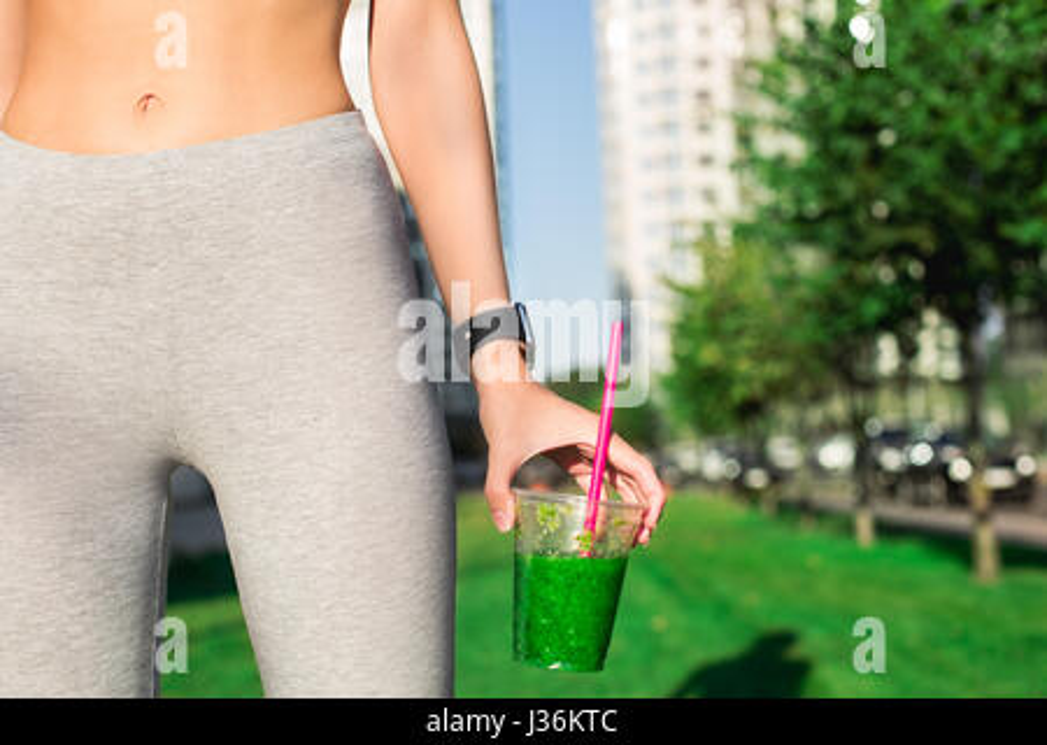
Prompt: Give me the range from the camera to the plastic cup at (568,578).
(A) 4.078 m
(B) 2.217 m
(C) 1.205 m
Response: C

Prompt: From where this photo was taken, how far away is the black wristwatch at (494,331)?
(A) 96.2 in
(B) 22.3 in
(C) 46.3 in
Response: C

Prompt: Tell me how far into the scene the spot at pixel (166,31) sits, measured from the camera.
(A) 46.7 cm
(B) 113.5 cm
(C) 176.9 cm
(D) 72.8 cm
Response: B

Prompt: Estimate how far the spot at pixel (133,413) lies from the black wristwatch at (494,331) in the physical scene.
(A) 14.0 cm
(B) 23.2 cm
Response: B

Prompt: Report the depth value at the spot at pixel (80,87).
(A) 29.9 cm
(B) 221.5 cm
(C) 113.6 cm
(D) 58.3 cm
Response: C

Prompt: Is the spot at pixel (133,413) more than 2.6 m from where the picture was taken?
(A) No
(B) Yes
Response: A

